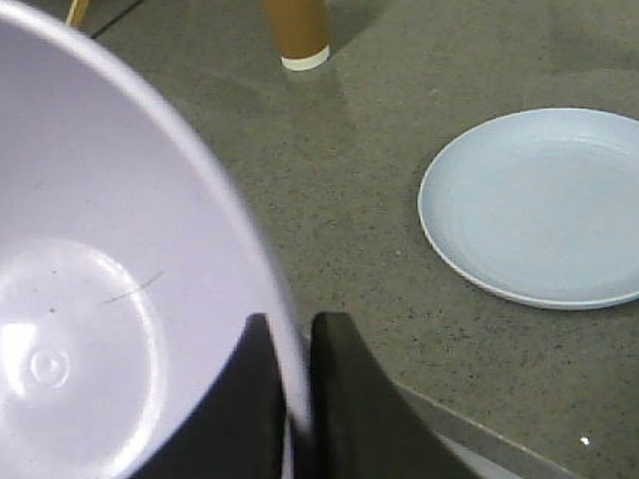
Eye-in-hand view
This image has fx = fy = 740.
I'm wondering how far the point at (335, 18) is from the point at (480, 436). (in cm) roughly 58.9 cm
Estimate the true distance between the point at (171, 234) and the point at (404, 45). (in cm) roughly 75.2 cm
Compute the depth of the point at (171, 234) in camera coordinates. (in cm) roughly 15.5 cm
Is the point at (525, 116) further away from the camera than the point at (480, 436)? yes
